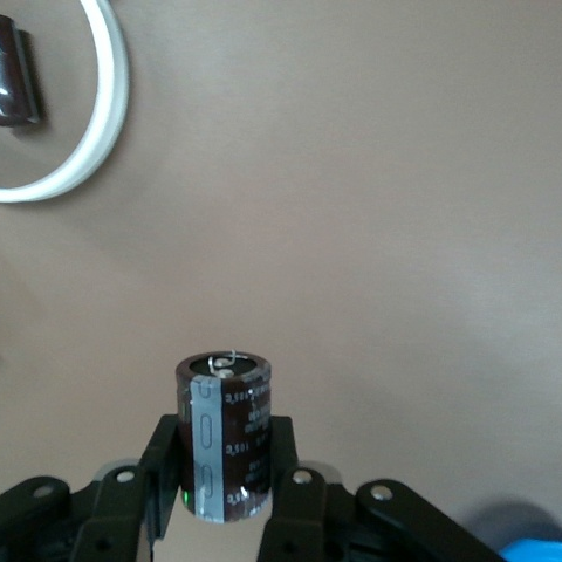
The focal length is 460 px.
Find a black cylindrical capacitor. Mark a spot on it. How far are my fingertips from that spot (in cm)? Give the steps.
Where the fingertips would meet: pixel (224, 457), depth ~ 16.4 cm
Black cylindrical capacitor: pixel (221, 385), depth ~ 13.7 cm
Forward = object depth - fingertip depth = 13.7 - 16.4 = -2.7 cm
Right of the fingertips ~ 0.1 cm
Down from the fingertips ~ -3.2 cm
Distance = sqrt(forward**2 + right**2 + down**2) = sqrt((-2.7)**2 + 0.1**2 + (-3.2)**2) = 4.2 cm
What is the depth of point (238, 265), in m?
0.313
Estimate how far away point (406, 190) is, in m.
0.290
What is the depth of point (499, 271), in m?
0.294
